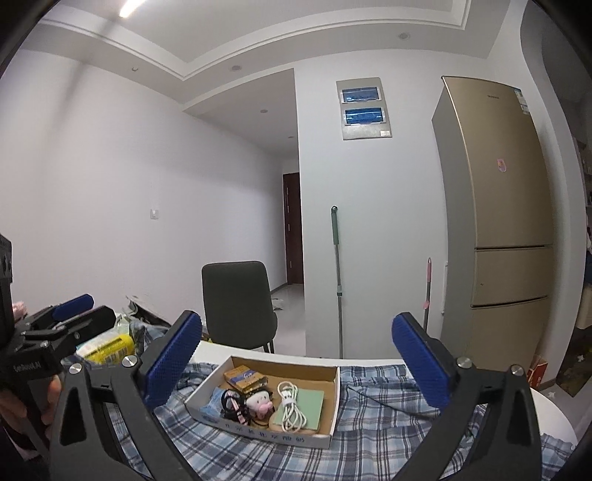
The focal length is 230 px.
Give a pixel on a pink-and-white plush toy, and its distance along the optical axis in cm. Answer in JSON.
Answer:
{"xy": [259, 402], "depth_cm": 30.2}

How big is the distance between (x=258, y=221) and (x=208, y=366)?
10.444 feet

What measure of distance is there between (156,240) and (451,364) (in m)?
2.115

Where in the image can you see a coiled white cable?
(290, 405)

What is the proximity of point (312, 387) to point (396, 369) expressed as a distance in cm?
19.3

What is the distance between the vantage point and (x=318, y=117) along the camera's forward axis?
1.411 meters

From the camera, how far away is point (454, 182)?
946 millimetres

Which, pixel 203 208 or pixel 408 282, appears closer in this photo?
pixel 408 282

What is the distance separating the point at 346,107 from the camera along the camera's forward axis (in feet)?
4.354

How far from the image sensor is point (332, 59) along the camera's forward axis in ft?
4.315

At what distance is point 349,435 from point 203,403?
26.2cm

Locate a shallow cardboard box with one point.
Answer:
[335,392]

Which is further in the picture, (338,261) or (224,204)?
(224,204)

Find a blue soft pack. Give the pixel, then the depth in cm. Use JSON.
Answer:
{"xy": [212, 406], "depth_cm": 29.4}

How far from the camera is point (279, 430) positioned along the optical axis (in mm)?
258

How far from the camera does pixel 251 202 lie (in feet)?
10.915

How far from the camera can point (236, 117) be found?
235.8 centimetres

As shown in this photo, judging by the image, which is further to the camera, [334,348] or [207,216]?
[207,216]

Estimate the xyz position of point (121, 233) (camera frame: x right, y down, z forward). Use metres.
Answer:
(-1.345, -0.108, 1.386)

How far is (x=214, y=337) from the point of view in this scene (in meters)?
1.204

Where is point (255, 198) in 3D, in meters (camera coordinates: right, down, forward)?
(-0.607, -0.759, 3.431)
